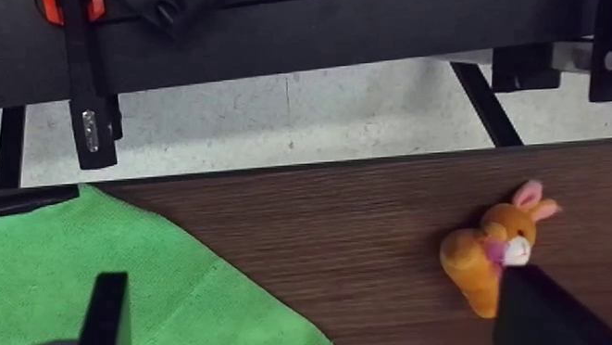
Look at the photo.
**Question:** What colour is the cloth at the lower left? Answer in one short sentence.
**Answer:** The cloth is green.

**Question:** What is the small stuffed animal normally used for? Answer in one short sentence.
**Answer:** It is normally used for play or cuddling.

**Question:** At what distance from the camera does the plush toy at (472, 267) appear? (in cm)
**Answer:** approximately 42.7 centimeters

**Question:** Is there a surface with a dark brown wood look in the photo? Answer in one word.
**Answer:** Yes

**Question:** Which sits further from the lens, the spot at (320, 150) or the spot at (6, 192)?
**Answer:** the spot at (320, 150)

